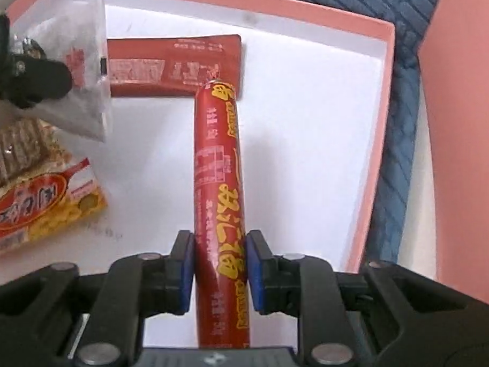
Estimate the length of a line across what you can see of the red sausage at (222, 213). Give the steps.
Real size ≈ 1.6 cm
Edge pixels: (195, 215), (242, 213)
Size in the image = √((242 - 195)² + (215 - 213)²) = 47 px
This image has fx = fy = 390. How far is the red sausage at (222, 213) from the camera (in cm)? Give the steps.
Distance from the camera = focal length · real size / size in the image = 390 · 1.6 / 47 = 13.3 cm
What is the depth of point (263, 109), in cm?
24.6
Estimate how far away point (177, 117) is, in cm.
24.5
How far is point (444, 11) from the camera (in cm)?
20.9
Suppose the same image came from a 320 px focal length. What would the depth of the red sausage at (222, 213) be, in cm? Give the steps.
Distance from the camera = focal length · real size / size in the image = 320 · 1.6 / 47 = 10.9 cm
